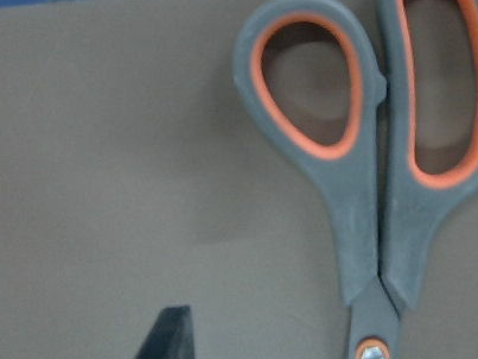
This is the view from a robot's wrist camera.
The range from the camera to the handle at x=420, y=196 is 16.3 cm.
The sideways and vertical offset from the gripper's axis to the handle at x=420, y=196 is 1.9 cm to the right and 3.4 cm up.
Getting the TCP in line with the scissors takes 0.8 cm to the right and 2.1 cm up.
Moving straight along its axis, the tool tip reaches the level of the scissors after 0.9 cm.
